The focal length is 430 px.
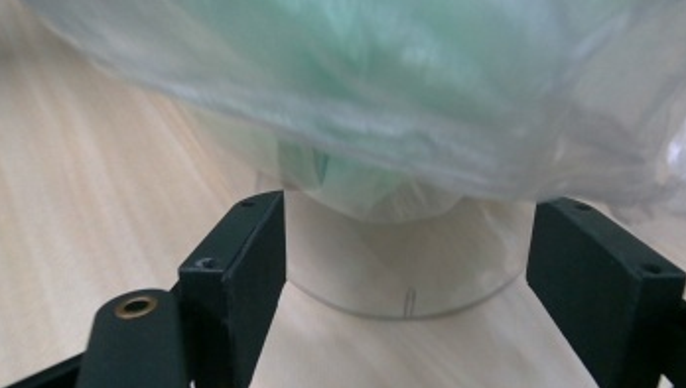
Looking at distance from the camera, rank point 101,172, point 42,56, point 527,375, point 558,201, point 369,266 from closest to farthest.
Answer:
1. point 558,201
2. point 527,375
3. point 369,266
4. point 101,172
5. point 42,56

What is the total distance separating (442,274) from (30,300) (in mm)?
177

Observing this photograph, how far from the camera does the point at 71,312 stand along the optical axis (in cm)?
18.6

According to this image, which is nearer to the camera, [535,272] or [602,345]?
[602,345]

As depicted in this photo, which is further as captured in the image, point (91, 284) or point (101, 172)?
point (101, 172)

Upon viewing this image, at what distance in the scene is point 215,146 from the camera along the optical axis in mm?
237

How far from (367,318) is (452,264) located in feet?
0.14

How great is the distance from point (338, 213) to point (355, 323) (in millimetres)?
54

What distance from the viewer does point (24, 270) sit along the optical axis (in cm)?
20.0

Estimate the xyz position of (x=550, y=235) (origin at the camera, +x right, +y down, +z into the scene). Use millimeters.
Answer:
(46, 9, 92)

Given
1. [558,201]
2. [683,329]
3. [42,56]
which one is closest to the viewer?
[683,329]

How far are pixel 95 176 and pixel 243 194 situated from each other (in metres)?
0.08

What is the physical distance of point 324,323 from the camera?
0.17 metres

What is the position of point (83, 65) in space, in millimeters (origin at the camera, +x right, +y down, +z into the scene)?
(-170, -85, 290)

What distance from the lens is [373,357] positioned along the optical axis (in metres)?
0.17

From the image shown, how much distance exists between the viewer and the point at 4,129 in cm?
25.8

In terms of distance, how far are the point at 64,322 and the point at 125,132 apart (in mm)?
110

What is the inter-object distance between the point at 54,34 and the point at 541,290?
360 millimetres

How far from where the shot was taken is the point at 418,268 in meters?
0.18

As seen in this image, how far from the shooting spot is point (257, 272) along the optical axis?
0.08 m

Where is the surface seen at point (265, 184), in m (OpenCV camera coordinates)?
(-0.039, -0.005, 0.219)

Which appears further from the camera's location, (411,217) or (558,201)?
(411,217)

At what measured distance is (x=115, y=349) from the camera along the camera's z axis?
0.190 ft
